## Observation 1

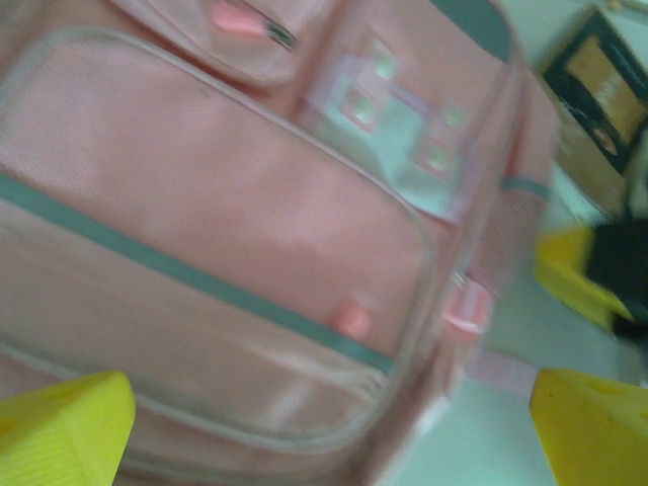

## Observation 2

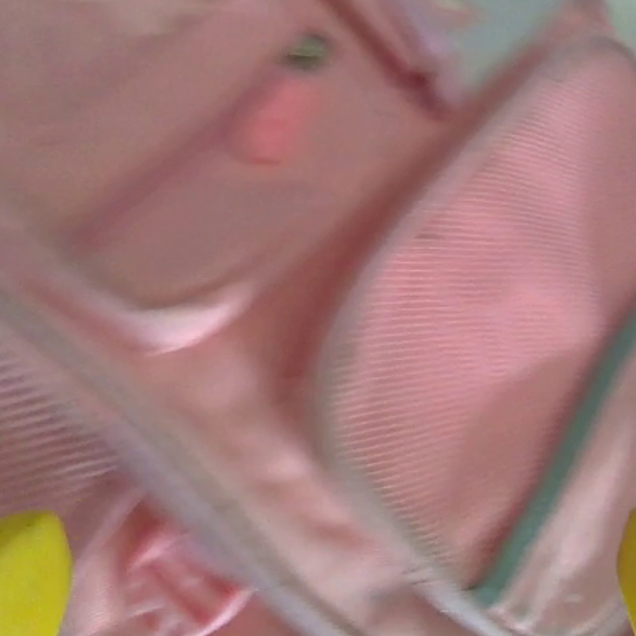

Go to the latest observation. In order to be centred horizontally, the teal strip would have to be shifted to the left.
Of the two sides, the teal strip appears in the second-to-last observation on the right.
